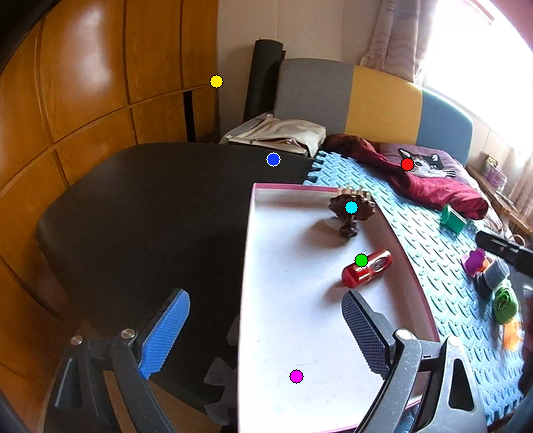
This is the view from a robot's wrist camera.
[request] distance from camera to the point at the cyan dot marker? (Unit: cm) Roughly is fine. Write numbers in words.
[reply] twenty-five centimetres
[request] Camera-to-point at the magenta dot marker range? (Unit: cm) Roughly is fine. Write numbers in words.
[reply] fourteen centimetres
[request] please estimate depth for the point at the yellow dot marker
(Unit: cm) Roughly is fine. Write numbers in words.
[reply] one hundred eleven centimetres
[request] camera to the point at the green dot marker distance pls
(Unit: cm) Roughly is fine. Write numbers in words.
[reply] twenty-one centimetres
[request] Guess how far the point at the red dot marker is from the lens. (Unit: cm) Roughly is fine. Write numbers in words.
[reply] sixty-five centimetres
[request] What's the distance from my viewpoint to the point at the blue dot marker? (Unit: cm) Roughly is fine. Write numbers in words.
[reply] forty-seven centimetres
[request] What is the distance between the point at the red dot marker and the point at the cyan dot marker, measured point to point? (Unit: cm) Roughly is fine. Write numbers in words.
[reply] sixty-six centimetres
